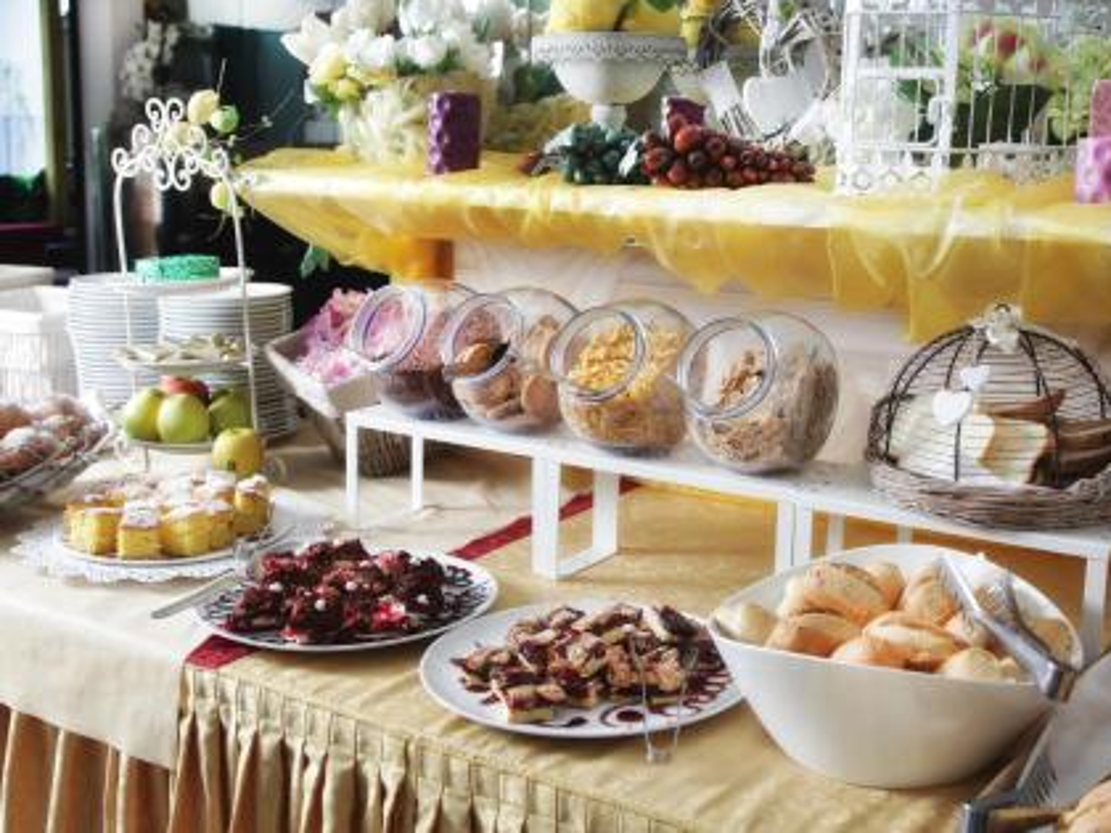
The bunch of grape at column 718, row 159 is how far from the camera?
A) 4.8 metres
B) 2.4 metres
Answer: B)
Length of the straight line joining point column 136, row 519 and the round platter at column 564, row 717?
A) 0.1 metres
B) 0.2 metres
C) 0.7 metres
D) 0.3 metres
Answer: C)
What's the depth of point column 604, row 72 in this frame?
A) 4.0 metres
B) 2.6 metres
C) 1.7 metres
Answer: B)
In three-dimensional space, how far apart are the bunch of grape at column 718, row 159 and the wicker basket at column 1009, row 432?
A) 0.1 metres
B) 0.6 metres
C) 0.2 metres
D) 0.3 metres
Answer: B)
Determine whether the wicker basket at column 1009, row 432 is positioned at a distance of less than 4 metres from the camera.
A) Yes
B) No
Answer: A)
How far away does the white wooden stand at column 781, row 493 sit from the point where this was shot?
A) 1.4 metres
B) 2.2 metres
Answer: B)
